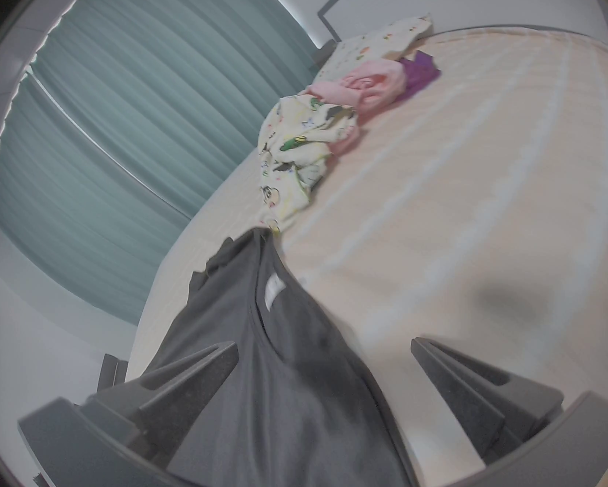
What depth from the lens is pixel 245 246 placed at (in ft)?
0.90

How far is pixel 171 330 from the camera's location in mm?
330

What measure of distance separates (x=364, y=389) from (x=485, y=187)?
0.17 metres

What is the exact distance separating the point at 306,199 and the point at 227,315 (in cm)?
17.6

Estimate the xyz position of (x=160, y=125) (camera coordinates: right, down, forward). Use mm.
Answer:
(-1054, -852, 1068)

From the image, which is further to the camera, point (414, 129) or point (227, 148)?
point (227, 148)

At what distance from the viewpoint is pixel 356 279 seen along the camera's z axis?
5.71 inches

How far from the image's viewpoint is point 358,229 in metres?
0.17

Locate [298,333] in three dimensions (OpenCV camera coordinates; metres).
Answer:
(-0.005, 0.072, 0.145)

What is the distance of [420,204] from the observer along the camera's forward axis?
0.14 meters

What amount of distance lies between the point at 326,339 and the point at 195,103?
5.411ft

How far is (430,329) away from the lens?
9.0 cm

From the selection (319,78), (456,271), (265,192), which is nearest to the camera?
(456,271)

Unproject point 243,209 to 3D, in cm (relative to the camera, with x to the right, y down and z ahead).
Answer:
(-14.4, -8.0, 44.3)

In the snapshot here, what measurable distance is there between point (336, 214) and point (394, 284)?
108mm

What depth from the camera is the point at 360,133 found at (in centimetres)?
29.0

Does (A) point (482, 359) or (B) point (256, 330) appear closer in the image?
(A) point (482, 359)

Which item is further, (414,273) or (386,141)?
(386,141)

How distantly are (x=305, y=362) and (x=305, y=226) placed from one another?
154 mm

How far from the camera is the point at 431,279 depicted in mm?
106

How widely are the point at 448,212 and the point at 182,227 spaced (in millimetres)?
1849

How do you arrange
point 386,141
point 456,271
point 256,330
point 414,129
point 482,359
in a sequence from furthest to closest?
point 386,141, point 414,129, point 256,330, point 456,271, point 482,359

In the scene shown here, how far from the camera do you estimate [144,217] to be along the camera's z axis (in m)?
1.37
